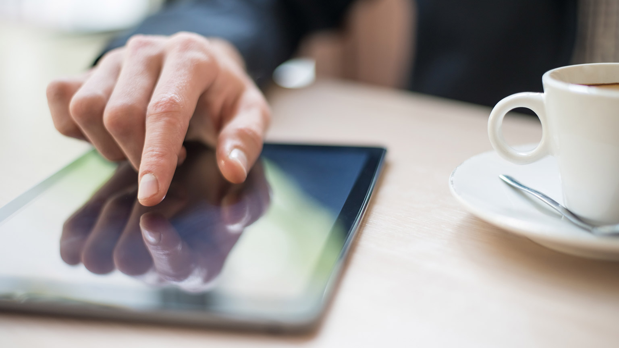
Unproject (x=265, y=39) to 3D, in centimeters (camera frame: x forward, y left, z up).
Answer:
(80, 8, 24)

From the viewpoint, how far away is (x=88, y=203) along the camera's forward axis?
0.37 metres

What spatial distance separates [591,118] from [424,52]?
2.58 feet

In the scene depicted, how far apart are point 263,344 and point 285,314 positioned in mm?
18

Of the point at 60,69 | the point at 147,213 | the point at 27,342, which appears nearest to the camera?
the point at 27,342

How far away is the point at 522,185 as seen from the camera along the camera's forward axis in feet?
1.10

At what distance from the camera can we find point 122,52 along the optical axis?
48cm

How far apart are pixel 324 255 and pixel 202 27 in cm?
53

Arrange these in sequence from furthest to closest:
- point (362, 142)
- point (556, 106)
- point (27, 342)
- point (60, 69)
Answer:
1. point (60, 69)
2. point (362, 142)
3. point (556, 106)
4. point (27, 342)

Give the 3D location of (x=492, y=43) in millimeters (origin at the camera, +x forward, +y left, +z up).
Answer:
(901, -366, 262)

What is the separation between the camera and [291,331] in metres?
0.23

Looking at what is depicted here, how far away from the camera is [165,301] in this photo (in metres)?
0.24

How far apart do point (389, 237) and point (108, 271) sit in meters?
0.19

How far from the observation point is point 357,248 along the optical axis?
31cm

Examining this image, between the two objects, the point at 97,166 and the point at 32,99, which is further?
the point at 32,99

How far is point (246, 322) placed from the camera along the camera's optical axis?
229 millimetres

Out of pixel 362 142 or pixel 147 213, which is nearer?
pixel 147 213

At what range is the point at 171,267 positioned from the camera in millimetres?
275

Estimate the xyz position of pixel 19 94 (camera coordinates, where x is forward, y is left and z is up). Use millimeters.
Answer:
(750, 483, 132)

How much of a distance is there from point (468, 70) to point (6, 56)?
3.22ft

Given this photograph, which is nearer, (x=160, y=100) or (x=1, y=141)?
(x=160, y=100)

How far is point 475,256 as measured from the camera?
294mm

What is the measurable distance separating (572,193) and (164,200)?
31 centimetres
